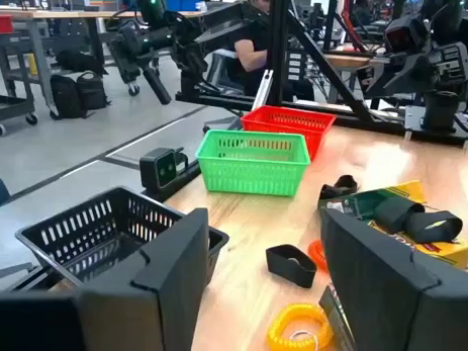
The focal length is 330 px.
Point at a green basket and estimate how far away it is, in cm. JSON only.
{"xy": [252, 162], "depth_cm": 43.0}
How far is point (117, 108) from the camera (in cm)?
377.2
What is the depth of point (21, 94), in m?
3.491
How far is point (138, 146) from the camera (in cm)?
278.2
